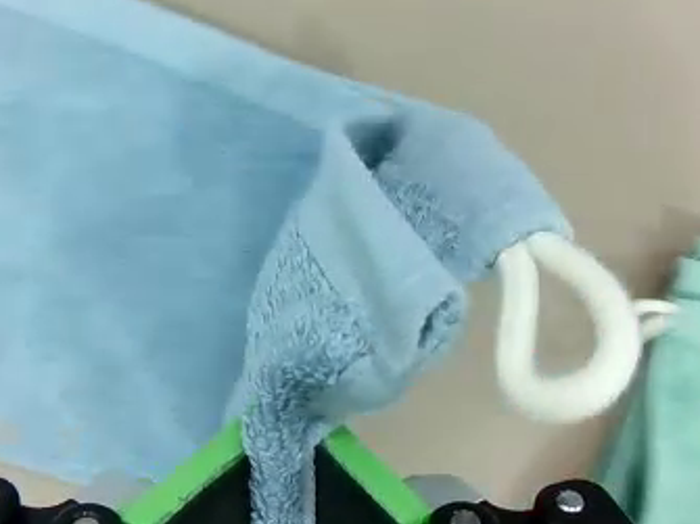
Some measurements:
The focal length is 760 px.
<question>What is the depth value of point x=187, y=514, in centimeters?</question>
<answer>11.3 centimeters.</answer>
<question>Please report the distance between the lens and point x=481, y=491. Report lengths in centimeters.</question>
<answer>32.1 centimeters.</answer>
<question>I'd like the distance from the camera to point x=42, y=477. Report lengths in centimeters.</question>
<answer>27.2 centimeters.</answer>
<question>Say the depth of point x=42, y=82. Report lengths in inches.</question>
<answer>9.3 inches.</answer>
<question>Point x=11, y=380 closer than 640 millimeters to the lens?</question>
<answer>Yes.</answer>
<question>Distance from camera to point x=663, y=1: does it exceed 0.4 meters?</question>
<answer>No.</answer>
